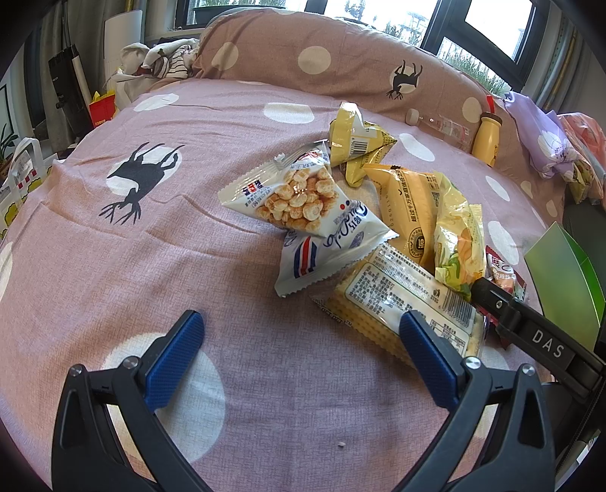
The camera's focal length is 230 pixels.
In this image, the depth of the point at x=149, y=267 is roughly 11 cm.
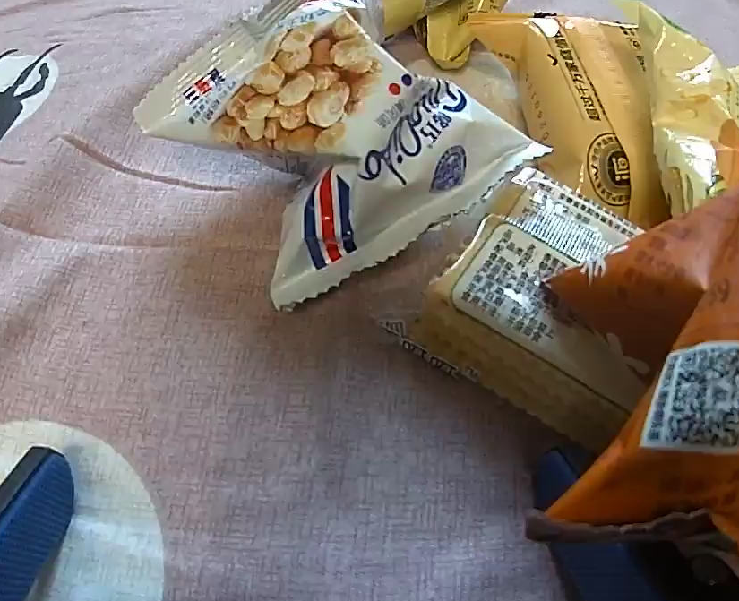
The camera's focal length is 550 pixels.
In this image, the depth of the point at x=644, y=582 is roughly 7 cm.
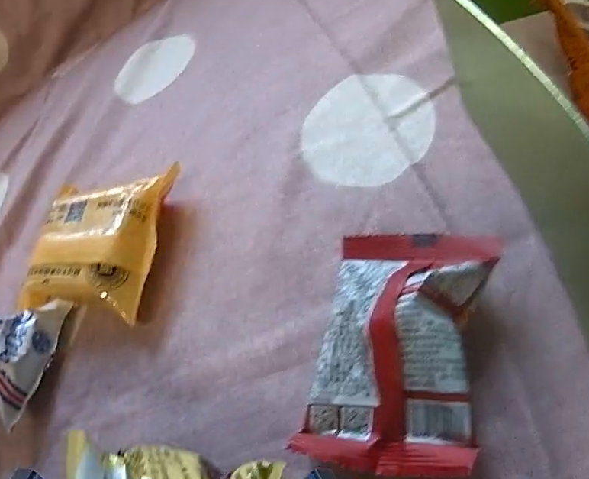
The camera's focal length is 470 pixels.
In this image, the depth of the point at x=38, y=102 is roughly 39 cm.
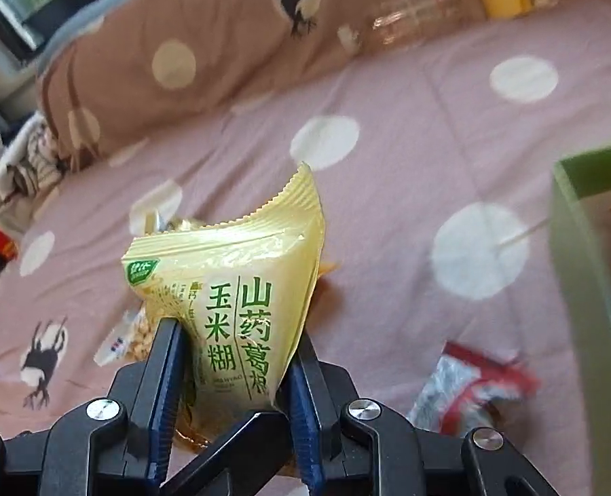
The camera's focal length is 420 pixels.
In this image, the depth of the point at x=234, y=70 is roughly 52 cm.
